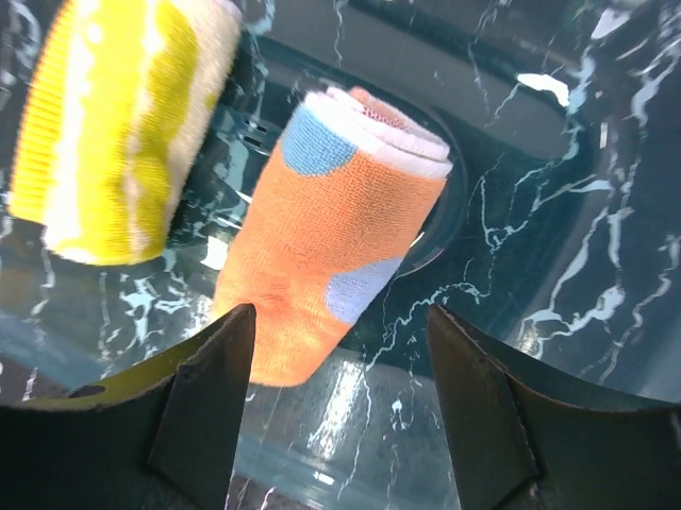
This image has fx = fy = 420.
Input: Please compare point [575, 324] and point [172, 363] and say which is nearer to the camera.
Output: point [172, 363]
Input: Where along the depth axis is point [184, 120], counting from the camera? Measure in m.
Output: 0.193
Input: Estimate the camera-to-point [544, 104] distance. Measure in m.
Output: 0.216
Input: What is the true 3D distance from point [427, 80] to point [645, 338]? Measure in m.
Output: 0.185
